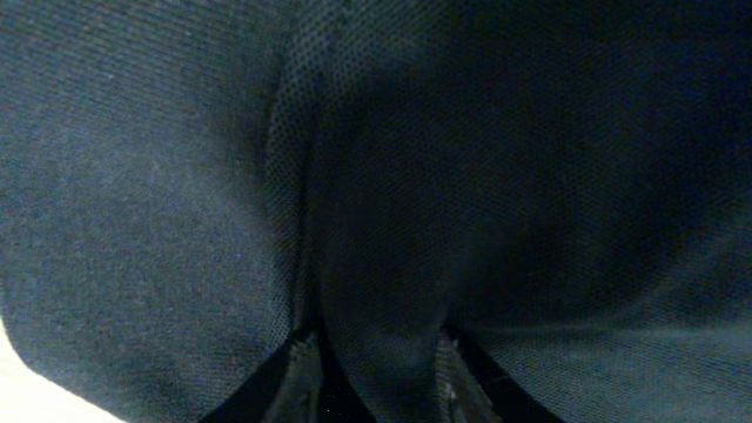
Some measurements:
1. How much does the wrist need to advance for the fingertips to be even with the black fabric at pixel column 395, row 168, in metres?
0.011 metres
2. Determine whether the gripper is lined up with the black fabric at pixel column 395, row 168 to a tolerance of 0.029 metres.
No
